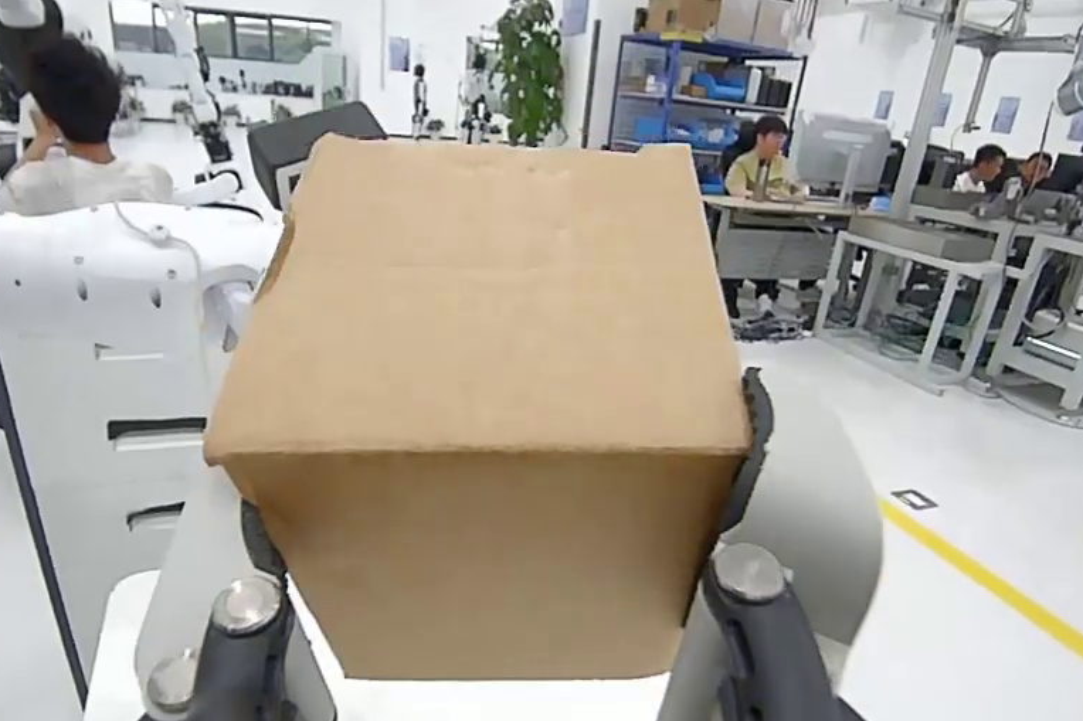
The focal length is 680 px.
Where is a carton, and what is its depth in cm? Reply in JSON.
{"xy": [479, 411], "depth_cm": 9.9}
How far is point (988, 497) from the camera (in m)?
2.376
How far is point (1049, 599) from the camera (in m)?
1.877
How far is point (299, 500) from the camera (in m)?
0.103
